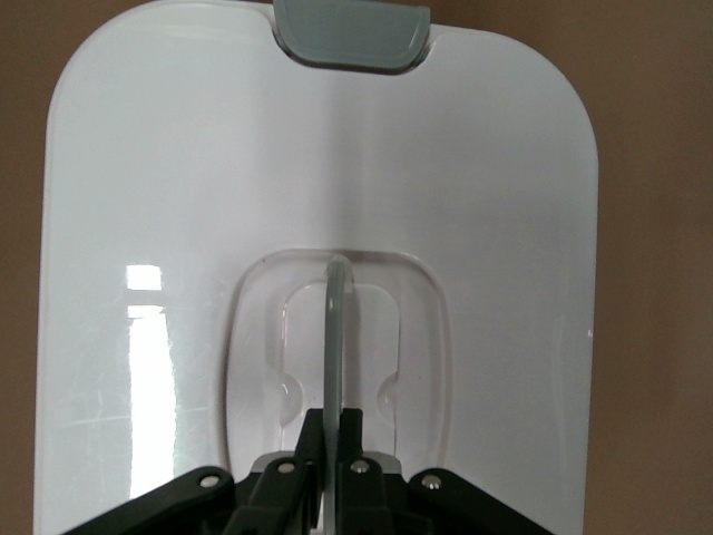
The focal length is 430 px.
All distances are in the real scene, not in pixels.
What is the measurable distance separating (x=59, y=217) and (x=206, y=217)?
0.188 feet

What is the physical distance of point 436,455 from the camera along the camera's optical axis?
8.11 inches

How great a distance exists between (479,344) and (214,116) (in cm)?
16.4

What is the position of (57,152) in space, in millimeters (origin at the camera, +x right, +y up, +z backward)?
(-123, 49, -174)

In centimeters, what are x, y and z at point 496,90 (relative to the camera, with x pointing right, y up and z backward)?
(6.6, 8.7, -20.7)

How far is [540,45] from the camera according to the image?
1.168 feet

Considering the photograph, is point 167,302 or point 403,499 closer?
point 403,499

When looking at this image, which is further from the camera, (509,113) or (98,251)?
(509,113)

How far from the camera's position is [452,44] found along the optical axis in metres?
0.20

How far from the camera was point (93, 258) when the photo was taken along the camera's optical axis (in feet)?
0.59

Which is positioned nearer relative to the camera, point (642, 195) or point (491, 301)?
point (491, 301)

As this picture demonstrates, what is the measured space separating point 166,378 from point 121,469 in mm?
41

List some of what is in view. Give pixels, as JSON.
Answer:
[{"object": "clear handle", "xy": [337, 323]}]

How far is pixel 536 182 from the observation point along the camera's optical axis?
0.686 ft

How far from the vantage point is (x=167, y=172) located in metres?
0.19

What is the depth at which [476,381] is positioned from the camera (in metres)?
0.21

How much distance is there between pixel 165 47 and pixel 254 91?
4.1 centimetres

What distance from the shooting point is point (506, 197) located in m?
0.21
